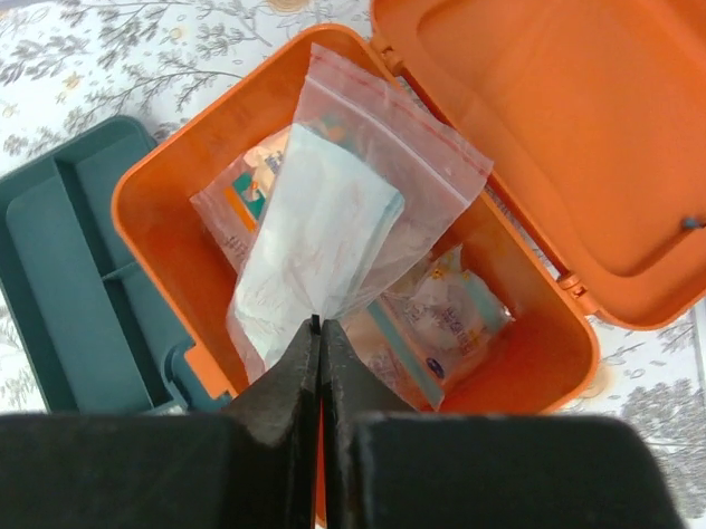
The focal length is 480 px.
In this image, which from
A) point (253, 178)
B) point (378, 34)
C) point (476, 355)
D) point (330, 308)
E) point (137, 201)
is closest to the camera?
point (330, 308)

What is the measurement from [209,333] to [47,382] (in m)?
0.197

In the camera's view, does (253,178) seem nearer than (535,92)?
No

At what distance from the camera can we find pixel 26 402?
1.226 ft

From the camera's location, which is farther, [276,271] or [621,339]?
[621,339]

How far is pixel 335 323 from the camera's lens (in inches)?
5.41

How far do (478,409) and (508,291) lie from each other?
0.071 m

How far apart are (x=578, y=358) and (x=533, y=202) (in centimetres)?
7.8

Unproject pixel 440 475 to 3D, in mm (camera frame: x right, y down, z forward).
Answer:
(6, 14, 31)

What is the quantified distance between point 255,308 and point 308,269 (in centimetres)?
3.1

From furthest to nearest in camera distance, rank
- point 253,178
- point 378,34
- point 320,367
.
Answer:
1. point 253,178
2. point 378,34
3. point 320,367

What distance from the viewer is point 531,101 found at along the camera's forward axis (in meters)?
0.266

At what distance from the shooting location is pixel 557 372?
0.244 m

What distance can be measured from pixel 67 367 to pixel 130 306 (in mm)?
74

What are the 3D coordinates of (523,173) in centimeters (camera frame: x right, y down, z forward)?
(8.5, -4.6, 24.8)

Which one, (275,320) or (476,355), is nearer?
(275,320)

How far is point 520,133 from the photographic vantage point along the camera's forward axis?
26.0 centimetres

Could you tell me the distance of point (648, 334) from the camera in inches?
13.33

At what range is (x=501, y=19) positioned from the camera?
27.3 centimetres

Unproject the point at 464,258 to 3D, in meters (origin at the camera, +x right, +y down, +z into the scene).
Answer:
(0.073, -0.004, 0.324)

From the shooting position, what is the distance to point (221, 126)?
26.1cm

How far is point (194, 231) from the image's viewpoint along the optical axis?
310 mm

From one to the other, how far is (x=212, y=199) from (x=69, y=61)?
0.209 meters
